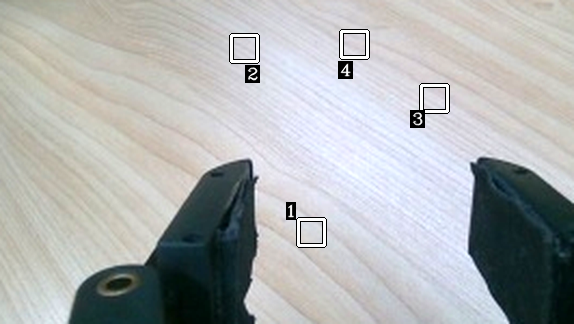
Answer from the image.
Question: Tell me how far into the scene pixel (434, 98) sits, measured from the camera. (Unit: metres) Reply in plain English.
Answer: It's roughly 0.222 m from the lens.

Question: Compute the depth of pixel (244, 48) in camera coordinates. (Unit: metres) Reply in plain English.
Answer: 0.259 m from the camera.

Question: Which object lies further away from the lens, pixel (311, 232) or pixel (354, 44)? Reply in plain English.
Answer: Pixel (354, 44), it's more distant.

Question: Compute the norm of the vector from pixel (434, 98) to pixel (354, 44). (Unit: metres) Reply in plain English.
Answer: Just about 0.054 m.

